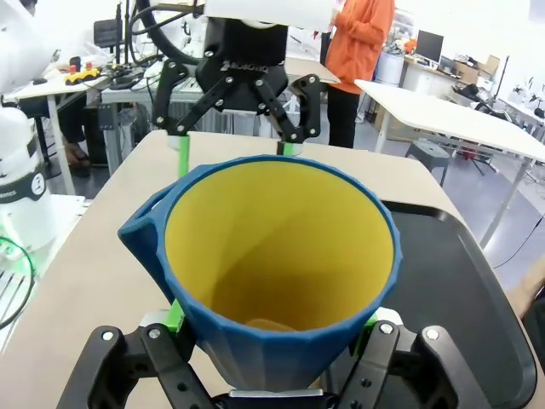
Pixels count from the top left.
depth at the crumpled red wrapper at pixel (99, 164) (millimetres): no crumpled red wrapper in view
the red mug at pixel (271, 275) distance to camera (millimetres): not found
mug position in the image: (281, 255)
